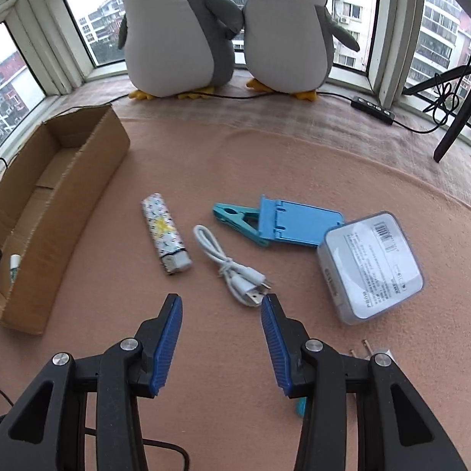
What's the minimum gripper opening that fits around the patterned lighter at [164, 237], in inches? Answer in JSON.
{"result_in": 1.0}
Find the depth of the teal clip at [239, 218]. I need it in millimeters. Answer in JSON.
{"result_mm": 198}
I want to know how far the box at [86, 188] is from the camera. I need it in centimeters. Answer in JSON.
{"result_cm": 21.6}
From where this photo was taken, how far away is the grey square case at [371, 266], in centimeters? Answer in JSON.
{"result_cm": 13.8}
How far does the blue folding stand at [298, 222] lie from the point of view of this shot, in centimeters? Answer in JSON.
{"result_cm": 18.9}
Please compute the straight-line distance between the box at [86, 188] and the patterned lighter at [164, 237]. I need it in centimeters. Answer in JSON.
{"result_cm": 10.7}
